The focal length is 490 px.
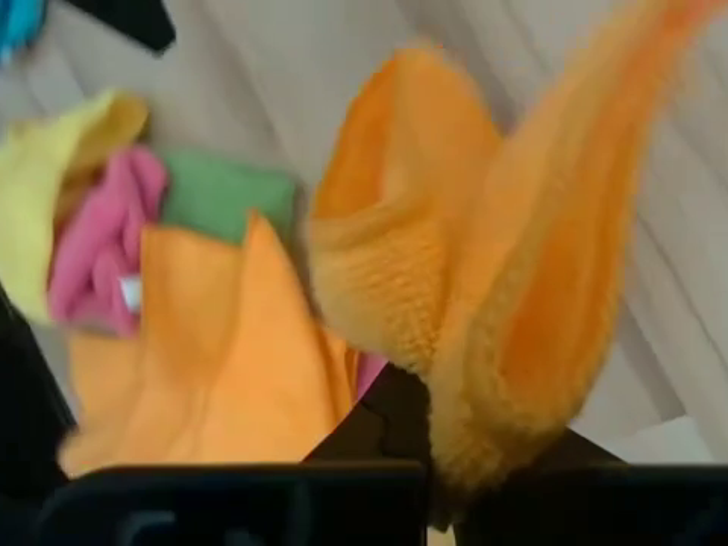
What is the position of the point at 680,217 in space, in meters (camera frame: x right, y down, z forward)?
(0.159, -0.028, 0.238)

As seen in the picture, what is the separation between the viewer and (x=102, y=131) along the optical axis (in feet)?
1.143

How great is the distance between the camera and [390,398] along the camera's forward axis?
7.7 cm

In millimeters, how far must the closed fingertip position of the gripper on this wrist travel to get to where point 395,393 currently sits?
32

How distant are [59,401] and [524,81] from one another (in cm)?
48.6

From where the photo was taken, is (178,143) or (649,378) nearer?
(649,378)

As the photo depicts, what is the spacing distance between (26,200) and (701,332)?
41.2 centimetres

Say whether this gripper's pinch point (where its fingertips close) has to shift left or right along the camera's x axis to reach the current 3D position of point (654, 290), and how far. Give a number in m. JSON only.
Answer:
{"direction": "right", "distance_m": 0.135}

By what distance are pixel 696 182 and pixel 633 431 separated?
0.136 m

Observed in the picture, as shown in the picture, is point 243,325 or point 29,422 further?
point 29,422

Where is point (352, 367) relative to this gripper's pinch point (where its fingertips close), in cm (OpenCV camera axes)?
(-2.3, 4.0, 20.4)

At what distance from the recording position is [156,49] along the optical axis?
0.742ft

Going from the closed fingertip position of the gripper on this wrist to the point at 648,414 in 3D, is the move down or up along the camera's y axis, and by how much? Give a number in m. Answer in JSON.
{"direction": "down", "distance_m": 0.058}

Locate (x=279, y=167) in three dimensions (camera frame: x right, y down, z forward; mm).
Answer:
(-56, -71, 338)

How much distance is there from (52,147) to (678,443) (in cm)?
42.5

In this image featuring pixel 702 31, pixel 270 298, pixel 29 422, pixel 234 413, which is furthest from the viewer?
pixel 29 422

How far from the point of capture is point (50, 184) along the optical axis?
331 mm

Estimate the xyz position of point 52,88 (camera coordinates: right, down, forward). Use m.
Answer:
(-0.262, -0.155, 0.429)

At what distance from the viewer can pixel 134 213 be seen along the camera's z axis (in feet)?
1.038

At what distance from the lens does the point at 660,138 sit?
0.238 meters

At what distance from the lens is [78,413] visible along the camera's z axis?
1.529 ft

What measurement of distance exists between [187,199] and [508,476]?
322 mm

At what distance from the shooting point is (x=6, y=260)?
33.9cm

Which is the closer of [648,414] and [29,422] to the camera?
[648,414]

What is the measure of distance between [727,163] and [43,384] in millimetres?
565

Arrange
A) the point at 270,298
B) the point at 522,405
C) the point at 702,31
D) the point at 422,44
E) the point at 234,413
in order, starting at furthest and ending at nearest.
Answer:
the point at 234,413 > the point at 270,298 > the point at 422,44 > the point at 702,31 > the point at 522,405

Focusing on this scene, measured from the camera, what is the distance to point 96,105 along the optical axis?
35.8 cm
